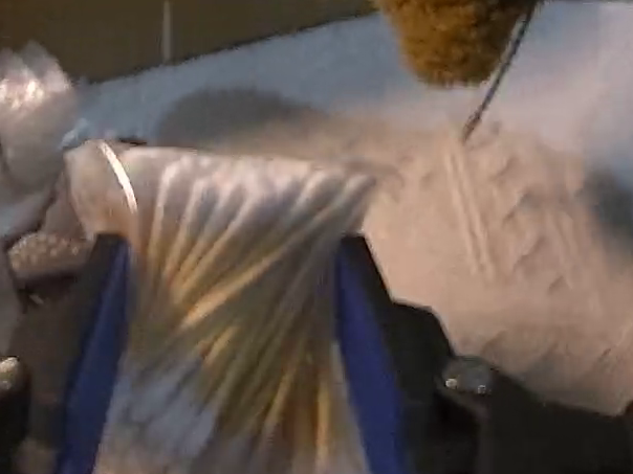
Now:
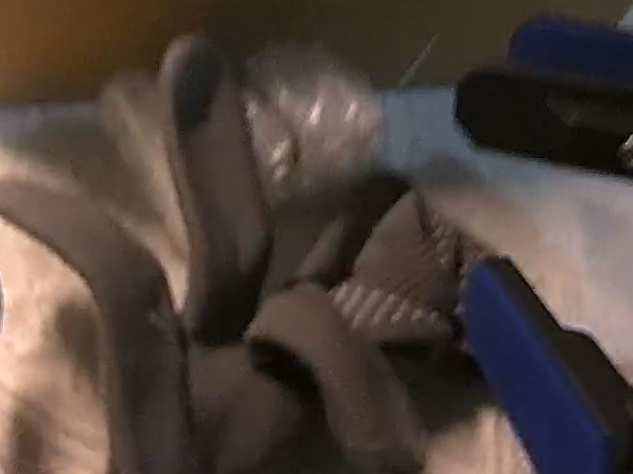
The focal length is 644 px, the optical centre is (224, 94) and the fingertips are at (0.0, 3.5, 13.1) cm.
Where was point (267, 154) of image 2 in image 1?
out of view
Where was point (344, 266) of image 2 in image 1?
[39, 219]
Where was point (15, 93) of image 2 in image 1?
out of view
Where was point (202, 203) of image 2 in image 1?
out of view
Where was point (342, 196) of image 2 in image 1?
[56, 161]
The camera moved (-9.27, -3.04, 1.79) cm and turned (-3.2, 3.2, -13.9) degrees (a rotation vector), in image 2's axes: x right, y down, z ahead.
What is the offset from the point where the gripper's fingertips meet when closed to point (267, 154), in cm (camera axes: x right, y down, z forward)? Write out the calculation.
Same point in image 1: out of view, so can't triangulate
Depth ~ 14.9 cm
Right of the camera = (x - centre x) * depth / focal length = (267 - 224) * 14.9 / 644 = 1.0 cm
Down from the camera = (y - centre y) * depth / focal length = (154 - 94) * 14.9 / 644 = 1.4 cm
Offset = (right, down, depth) - fingertips = (1.0, 1.4, 14.9) - (0.0, 3.5, 13.1) = (1.0, -2.1, 1.8) cm
Between the fingers? no
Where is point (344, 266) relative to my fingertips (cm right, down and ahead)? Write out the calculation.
Same point in image 1: (39, 219)
Lens distortion: small
Without the rotation = (39, 219) rotated by (3.2, -3.2, 13.9) degrees = (-20, 132)
Shift in x = -20 - 344 = -364 px
Pixels from centre = -20 - 224 = -244 px
Depth = (focal length * move right - pixels from centre * move ahead) / shift = (644 * (-9.27) - (-244) * 1.79) / (-364) = (-5969.88 - (-436.76)) / (-364) = -5533.12 / (-364) = 15.2 cm
Right of the camera ~ 2.9 cm
Down from the camera ~ 4.2 cm
Offset = (right, down, depth) - fingertips = (2.9, 4.2, 15.2) - (0.0, 3.5, 13.1) = (2.9, 0.7, 2.1) cm
Between the fingers? no
